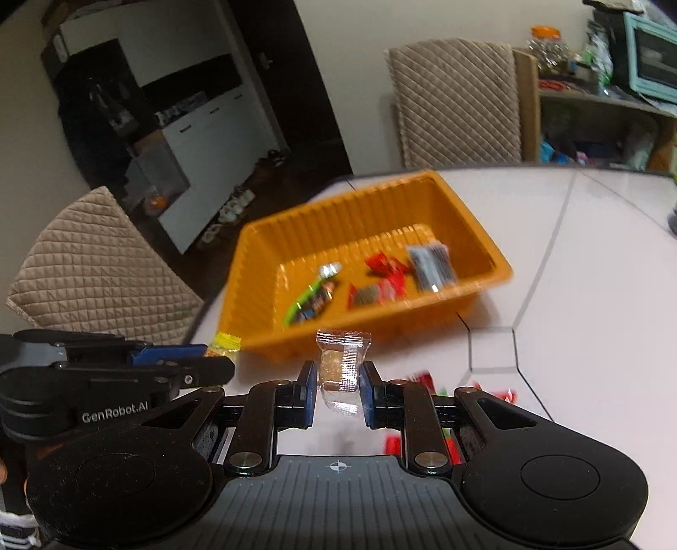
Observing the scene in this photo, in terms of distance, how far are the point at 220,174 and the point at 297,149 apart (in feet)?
3.409

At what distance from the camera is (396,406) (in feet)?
0.313

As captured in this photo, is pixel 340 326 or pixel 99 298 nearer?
pixel 340 326

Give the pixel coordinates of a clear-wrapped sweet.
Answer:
(342, 366)

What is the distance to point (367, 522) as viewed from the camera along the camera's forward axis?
0.042m

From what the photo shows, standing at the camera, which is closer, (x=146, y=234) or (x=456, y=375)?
(x=456, y=375)

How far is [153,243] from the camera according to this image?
1.944 meters

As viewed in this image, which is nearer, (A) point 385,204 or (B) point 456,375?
(B) point 456,375

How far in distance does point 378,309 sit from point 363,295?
6.8cm

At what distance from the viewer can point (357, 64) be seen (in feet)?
3.410

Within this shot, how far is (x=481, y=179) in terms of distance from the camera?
462mm

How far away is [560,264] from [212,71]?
293.1cm

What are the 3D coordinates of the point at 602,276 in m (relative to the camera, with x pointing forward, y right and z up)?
(0.271, 0.305, 0.019)

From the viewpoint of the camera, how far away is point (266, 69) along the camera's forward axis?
2.446m

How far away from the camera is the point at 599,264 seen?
0.282 metres

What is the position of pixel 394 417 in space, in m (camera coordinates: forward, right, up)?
(0.095, 0.018, -0.040)

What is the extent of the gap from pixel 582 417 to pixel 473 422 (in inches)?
8.72

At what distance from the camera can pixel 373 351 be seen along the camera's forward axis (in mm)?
307
